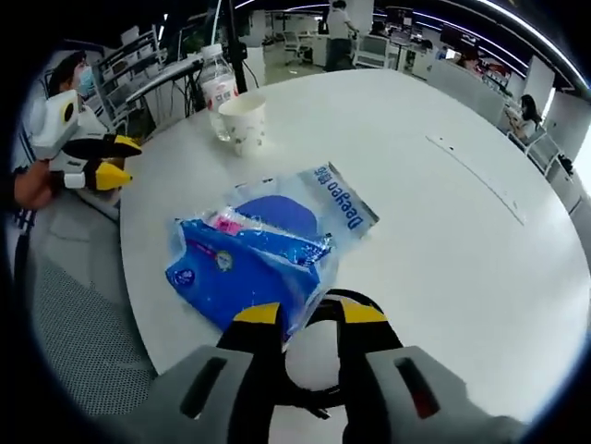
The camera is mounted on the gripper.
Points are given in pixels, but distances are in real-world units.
The direct distance between point (311, 163) and point (379, 207) works out to 113 mm.
The distance separating point (461, 228) and point (393, 238) is roughly 116 mm.
From the viewpoint of this photo, point (174, 149) is 318 mm away.
For point (311, 163) versus point (410, 221), the deeper object is point (311, 163).
The camera depth at point (379, 207) is 224 mm.
